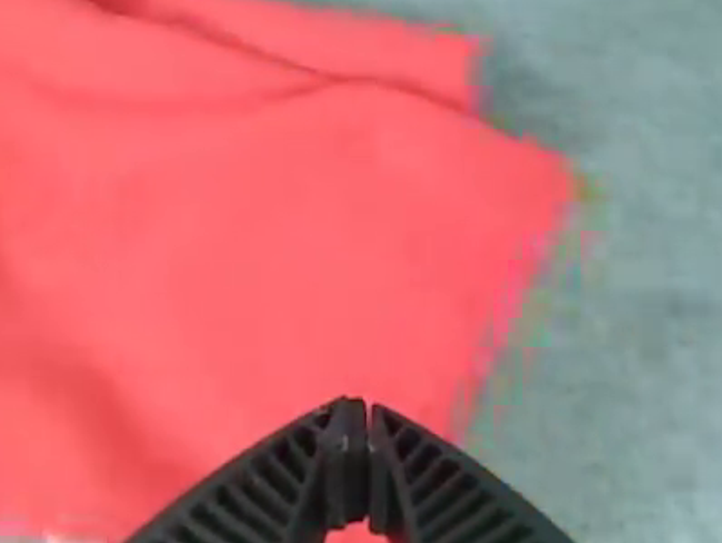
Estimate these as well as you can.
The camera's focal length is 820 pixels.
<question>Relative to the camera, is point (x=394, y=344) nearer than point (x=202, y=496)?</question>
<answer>No</answer>
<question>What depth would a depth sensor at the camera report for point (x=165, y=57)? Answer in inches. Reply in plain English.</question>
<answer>Point (x=165, y=57) lies at roughly 8.8 in from the camera.</answer>
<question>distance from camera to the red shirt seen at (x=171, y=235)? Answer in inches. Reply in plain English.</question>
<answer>From where the picture was taken, the red shirt seen at (x=171, y=235) is about 9.2 in away.</answer>
